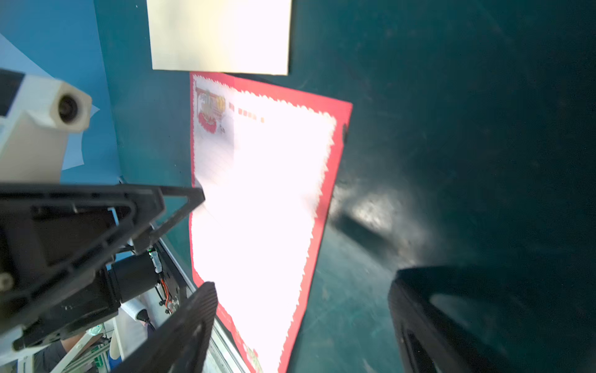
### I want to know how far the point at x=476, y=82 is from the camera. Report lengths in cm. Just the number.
6.6

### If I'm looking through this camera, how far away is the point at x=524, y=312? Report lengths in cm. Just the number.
6.8

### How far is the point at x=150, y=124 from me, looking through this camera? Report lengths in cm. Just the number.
29.2

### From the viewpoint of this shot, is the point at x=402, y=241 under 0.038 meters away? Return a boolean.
False

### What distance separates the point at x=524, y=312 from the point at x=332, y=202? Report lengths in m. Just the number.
0.076

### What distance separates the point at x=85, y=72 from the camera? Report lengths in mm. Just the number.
425

